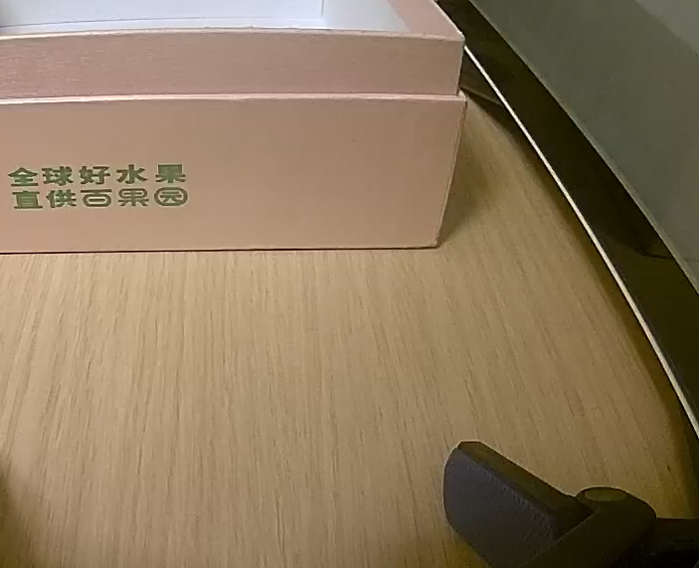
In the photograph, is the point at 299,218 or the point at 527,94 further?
the point at 527,94

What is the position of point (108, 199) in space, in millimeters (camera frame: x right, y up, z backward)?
(-67, 24, -199)

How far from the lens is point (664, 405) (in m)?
0.194

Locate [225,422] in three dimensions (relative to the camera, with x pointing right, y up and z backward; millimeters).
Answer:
(-29, -33, -171)

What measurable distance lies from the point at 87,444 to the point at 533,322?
128 mm

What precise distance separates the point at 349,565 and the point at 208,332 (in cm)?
7.6

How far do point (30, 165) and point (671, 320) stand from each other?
17.2 centimetres

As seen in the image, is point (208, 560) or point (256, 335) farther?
point (256, 335)

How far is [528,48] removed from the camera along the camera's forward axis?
0.260 meters

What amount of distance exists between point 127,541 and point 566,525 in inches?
3.54

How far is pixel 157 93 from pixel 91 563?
117mm

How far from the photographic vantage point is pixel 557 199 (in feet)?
0.882

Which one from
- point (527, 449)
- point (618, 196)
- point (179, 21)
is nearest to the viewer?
point (527, 449)

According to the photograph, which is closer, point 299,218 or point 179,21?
point 299,218

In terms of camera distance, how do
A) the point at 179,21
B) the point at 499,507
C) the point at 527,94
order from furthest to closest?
1. the point at 179,21
2. the point at 527,94
3. the point at 499,507

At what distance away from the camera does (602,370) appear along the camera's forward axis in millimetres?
201

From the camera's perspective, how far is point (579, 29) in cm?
22.2

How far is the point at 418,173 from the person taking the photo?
0.214 meters

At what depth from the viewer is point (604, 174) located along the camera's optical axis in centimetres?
20.6

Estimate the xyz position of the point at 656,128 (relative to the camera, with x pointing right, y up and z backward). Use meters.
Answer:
(0.082, 0.040, -0.182)

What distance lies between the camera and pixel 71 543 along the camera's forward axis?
13.8cm

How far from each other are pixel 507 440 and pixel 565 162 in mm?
96

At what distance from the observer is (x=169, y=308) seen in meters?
0.198
